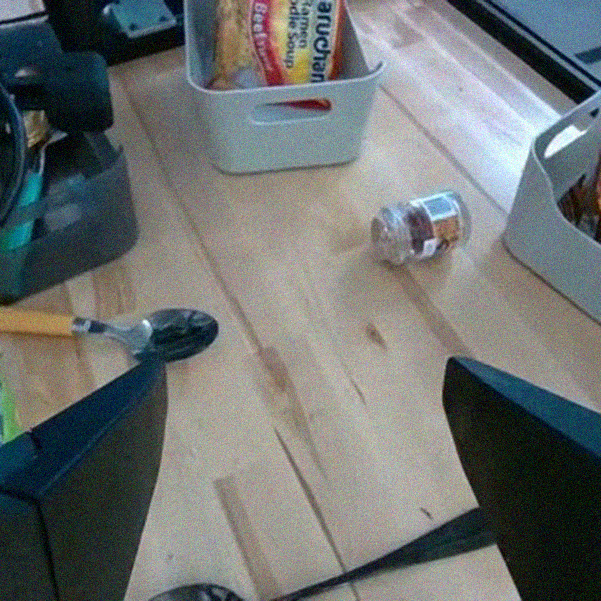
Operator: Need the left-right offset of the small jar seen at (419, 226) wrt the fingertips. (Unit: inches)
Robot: Right 3.5 inches.
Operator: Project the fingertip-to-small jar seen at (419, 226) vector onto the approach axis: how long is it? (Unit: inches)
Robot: 9.8 inches.
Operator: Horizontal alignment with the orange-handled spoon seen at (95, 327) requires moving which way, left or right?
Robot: Left.
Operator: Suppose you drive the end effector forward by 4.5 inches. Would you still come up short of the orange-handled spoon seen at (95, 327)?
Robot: Yes.
